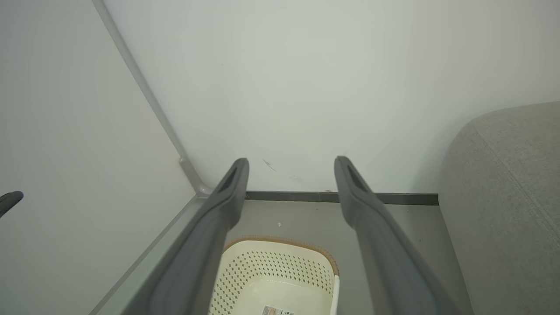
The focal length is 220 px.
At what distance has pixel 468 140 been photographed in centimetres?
37.9

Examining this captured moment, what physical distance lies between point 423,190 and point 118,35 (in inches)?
38.03

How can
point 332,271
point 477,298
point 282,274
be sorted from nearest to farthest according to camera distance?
point 477,298 → point 332,271 → point 282,274

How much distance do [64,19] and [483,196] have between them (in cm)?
93.0

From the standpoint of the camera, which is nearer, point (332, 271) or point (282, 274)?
point (332, 271)

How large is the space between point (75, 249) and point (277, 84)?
646 mm

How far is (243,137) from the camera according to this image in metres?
0.684

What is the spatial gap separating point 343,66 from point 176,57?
1.477 feet

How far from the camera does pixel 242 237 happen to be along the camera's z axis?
52.7cm

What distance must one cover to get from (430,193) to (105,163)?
35.50 inches

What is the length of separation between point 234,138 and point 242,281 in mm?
410

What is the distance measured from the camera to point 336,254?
0.579 metres

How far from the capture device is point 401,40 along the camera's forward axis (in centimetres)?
41.6

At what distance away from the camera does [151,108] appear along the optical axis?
704mm

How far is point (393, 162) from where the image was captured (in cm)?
57.6

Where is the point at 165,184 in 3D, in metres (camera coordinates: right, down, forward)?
(-0.394, 0.102, 0.735)

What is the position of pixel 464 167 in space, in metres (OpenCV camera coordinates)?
(0.319, 0.022, 0.368)

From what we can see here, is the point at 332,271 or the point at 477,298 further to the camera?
the point at 332,271

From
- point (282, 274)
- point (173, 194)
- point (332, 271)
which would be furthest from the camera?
point (173, 194)

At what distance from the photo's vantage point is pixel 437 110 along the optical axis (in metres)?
0.469

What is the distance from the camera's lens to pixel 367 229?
0.073 metres

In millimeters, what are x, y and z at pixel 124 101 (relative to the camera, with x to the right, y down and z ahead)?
(-462, -157, 628)

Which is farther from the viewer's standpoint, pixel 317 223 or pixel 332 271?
pixel 317 223
